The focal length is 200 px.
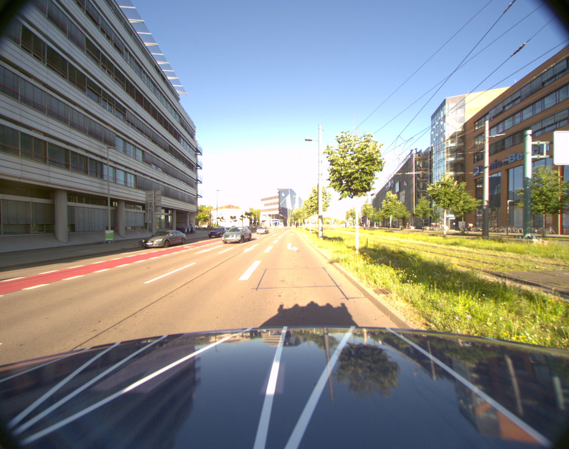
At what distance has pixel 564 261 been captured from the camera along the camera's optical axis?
29.2ft

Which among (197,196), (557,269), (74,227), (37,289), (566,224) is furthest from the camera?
(197,196)

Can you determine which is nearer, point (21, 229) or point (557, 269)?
point (557, 269)

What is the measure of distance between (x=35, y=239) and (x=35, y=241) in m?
0.19

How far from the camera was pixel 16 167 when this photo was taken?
1158 cm

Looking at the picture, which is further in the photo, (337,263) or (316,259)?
(316,259)

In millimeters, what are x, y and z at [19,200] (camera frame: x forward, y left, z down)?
(12596, 16769, -1649)

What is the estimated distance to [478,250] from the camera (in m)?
12.6

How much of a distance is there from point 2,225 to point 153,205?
912cm

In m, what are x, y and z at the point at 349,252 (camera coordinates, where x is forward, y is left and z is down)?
(9.58, -3.07, 1.22)

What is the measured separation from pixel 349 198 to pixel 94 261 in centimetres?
1394

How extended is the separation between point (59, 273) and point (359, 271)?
11.6 metres

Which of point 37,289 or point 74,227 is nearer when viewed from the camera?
point 37,289

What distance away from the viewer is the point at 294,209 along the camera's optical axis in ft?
216

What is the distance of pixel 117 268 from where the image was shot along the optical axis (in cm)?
888

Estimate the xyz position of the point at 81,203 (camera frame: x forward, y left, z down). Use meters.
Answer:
(17.02, 17.39, -2.00)

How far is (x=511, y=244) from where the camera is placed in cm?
1347

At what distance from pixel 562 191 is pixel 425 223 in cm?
3978

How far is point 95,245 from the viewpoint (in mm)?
17188

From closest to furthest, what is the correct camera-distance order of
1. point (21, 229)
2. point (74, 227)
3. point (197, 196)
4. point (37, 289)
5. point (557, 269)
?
point (37, 289), point (557, 269), point (21, 229), point (74, 227), point (197, 196)

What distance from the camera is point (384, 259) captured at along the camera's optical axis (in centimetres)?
911

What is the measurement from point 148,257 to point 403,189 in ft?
255

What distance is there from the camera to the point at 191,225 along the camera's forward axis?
44.5m
